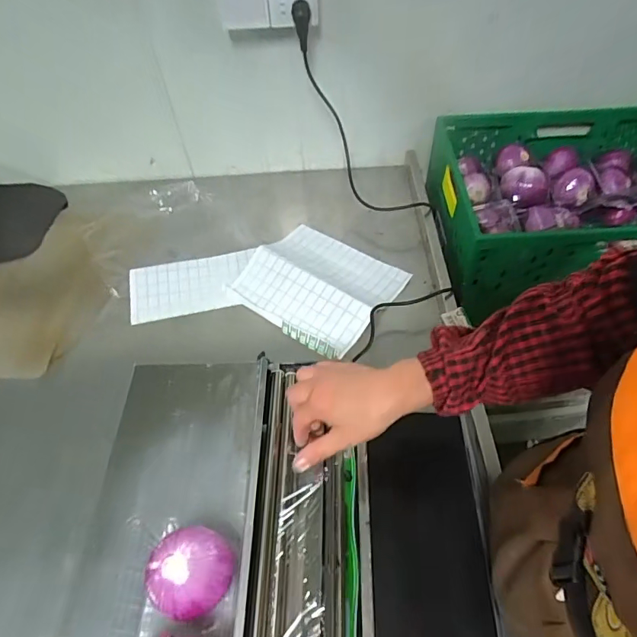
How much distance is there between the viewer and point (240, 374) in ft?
1.862

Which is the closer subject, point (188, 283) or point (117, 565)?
point (117, 565)

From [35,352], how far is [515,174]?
1021 millimetres

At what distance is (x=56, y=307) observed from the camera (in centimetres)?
85.2

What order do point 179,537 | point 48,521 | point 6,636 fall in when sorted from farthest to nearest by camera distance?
point 48,521 → point 6,636 → point 179,537

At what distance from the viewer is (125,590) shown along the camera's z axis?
0.419 m

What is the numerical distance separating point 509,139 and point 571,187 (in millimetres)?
200

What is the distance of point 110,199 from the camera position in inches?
40.62

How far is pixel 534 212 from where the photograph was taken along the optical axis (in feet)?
3.148

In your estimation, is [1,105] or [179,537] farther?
[1,105]

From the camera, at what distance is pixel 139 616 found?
1.325ft

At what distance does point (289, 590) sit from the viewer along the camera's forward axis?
41.2 centimetres

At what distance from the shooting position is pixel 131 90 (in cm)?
107.6

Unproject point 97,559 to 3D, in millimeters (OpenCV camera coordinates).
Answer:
(-223, 247, 446)

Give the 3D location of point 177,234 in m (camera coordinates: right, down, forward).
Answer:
(-0.300, -0.171, 1.000)

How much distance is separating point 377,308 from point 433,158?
48.2 cm

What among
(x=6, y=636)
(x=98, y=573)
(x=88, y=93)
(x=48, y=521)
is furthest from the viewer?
(x=88, y=93)

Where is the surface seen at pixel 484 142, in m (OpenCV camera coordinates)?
(0.403, -0.413, 1.117)

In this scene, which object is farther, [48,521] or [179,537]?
[48,521]

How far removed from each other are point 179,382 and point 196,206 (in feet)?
1.840

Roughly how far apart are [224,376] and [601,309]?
0.414m

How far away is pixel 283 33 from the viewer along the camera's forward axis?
91.0 centimetres

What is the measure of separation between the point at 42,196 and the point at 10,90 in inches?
8.57
